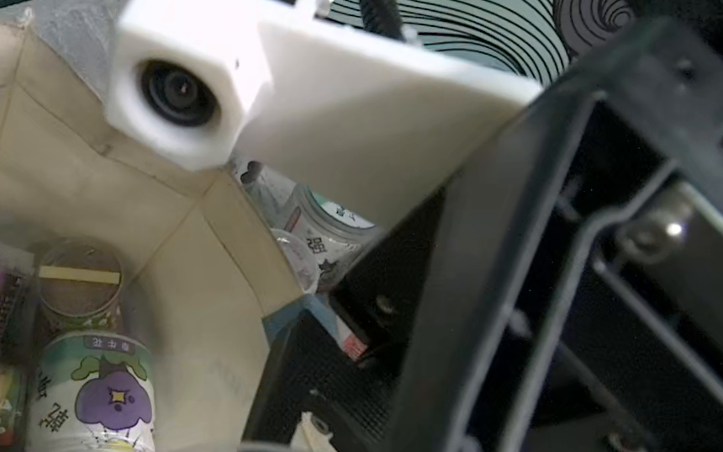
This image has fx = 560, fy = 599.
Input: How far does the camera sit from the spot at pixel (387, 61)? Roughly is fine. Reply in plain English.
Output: The depth of the spot at pixel (387, 61) is 0.12m.
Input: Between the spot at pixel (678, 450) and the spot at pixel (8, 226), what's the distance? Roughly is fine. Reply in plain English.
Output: The 3D distance between the spot at pixel (678, 450) and the spot at pixel (8, 226) comes to 0.33m.
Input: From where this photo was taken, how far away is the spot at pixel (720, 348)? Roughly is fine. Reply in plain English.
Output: The depth of the spot at pixel (720, 348) is 0.09m.
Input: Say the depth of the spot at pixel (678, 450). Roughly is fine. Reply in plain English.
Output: Measured from the camera, the spot at pixel (678, 450) is 0.10m away.
